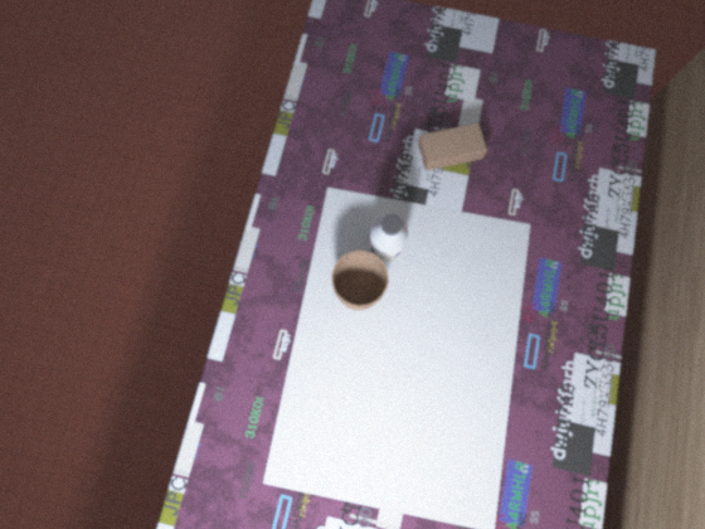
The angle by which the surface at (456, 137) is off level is 0°.
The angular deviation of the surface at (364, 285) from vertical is 90°.
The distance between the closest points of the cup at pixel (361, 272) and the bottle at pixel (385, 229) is 0.012 m.
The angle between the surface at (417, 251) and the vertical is 90°.
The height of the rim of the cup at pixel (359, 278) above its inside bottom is 0.083 m.
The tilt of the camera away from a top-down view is 14°.
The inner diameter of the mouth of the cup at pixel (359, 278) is 0.081 m.
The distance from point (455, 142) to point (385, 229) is 0.251 m.
